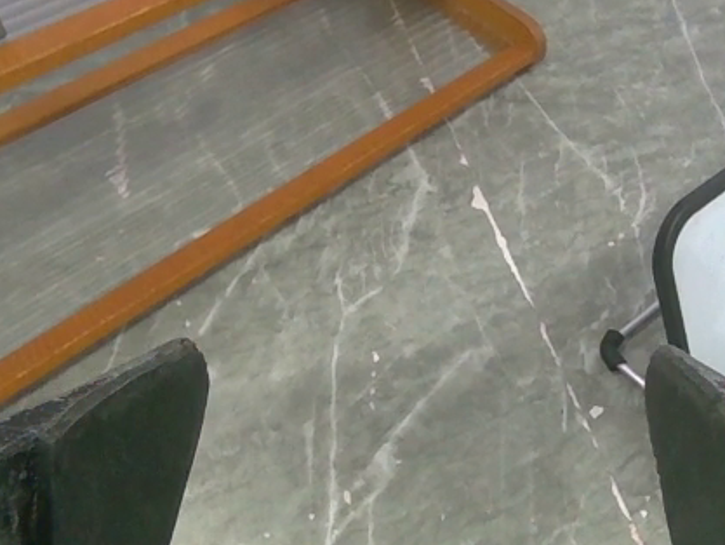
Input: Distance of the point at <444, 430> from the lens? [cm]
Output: 40.7 cm.
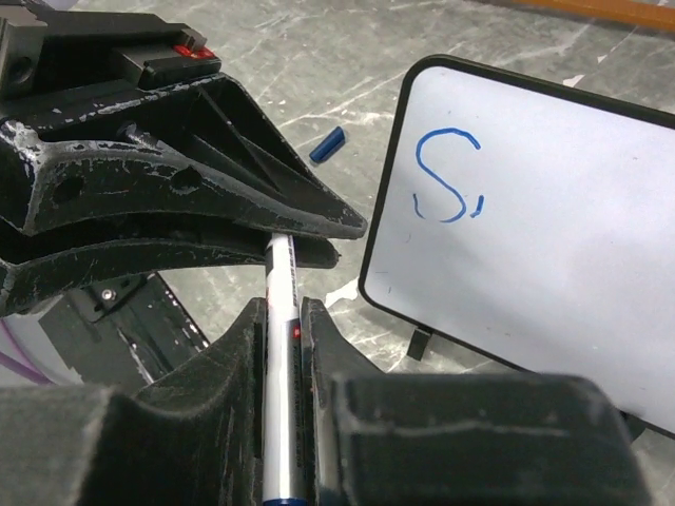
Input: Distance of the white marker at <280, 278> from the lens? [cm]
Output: 14.1 cm.
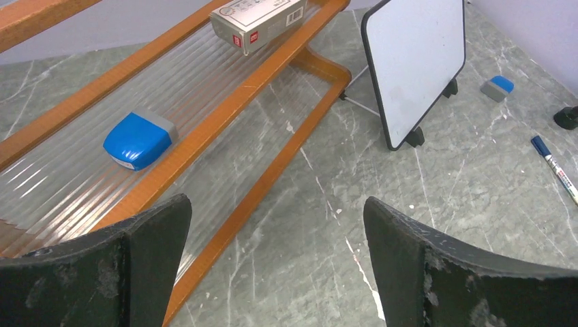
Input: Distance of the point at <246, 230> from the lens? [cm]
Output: 39.7 cm.
